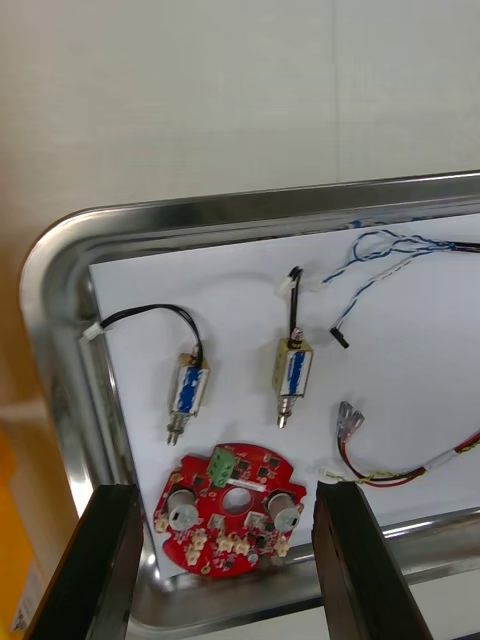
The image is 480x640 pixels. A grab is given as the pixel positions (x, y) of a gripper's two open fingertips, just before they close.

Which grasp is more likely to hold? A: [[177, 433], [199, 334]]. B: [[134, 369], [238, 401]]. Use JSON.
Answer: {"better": "B", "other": "too_narrow"}

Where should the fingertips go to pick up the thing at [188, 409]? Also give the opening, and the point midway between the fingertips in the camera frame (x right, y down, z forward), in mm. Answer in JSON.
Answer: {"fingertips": [[152, 380], [220, 392]], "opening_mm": 38, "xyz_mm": [-23, 42, 213]}

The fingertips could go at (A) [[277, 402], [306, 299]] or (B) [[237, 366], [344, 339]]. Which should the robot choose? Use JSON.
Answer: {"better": "B", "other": "slips"}

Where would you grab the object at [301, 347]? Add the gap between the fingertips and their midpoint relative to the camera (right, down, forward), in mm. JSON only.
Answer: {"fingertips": [[254, 374], [321, 379]], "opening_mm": 40, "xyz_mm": [33, 38, 222]}

